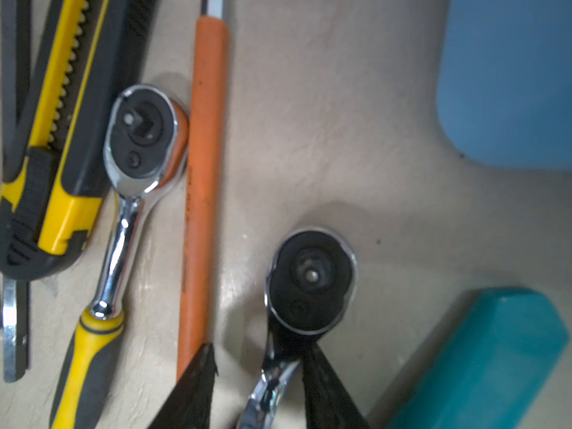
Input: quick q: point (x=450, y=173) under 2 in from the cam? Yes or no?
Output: no
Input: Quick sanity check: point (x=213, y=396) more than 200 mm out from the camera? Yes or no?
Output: no
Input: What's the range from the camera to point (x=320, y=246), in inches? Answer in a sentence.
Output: From the viewpoint of this photo, point (x=320, y=246) is 3.2 in away.
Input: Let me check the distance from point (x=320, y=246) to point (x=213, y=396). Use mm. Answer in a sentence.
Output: A string stretched from point (x=320, y=246) to point (x=213, y=396) would measure 79 mm.
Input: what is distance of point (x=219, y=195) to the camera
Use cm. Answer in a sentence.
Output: The camera is separated from point (x=219, y=195) by 9.6 cm.
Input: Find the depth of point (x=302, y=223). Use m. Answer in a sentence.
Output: The estimated depth of point (x=302, y=223) from the camera is 0.094 m.
